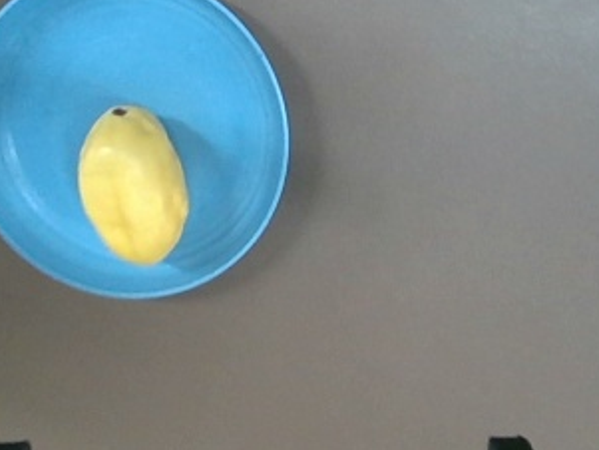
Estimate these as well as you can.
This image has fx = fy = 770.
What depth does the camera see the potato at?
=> ~41.4 centimeters
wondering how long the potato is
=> ~8.8 centimeters
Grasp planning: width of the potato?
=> ~5.6 centimeters
